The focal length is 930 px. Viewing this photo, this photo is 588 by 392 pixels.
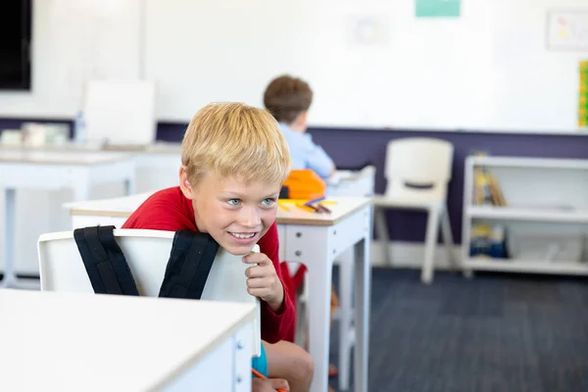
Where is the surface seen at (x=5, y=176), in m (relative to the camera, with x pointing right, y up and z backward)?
(-1.33, 0.09, -4.29)

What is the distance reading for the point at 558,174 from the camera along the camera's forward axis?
6.04 meters

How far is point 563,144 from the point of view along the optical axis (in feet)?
19.6

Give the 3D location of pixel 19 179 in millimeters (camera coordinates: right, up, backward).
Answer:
(-1271, 75, -4293)

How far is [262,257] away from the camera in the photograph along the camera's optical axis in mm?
1579

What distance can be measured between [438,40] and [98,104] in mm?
2193

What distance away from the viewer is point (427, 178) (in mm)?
6027

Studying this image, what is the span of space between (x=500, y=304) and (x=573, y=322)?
0.52 meters

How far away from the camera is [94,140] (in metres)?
5.72

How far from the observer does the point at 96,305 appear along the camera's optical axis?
4.06 feet

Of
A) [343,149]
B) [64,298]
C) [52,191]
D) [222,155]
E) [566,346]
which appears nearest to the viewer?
[64,298]

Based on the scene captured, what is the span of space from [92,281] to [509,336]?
3.04 m

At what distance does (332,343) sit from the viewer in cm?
405

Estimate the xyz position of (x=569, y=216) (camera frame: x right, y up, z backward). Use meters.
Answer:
(1.69, -0.12, -5.68)

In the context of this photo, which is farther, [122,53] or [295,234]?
[122,53]

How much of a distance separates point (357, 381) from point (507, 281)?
298cm

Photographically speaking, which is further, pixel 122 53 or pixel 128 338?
pixel 122 53

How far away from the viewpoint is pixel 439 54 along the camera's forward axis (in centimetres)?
596

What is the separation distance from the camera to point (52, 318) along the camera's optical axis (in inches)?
45.8

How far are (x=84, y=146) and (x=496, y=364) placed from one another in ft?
8.87

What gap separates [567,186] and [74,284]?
4926mm

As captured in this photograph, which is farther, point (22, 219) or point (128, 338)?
point (22, 219)

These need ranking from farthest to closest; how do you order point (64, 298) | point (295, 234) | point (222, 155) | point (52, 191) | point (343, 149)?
1. point (343, 149)
2. point (52, 191)
3. point (295, 234)
4. point (222, 155)
5. point (64, 298)
